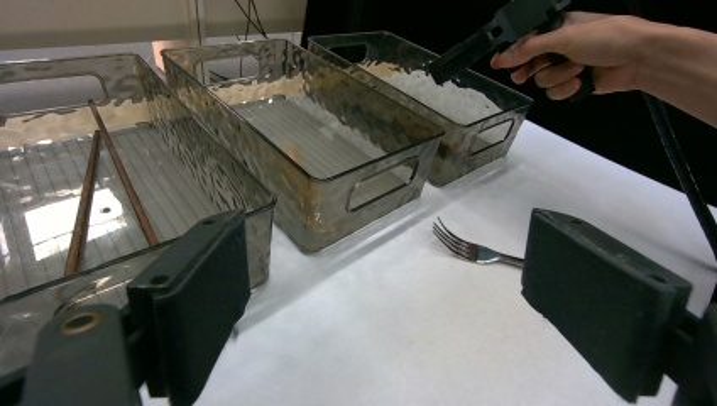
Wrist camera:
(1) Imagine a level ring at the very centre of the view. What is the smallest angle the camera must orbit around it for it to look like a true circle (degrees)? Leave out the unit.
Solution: 51
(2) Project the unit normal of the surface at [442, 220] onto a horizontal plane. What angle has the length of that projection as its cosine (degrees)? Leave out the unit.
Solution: 90
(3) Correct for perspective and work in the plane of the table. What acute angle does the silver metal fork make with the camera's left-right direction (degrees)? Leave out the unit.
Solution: 31
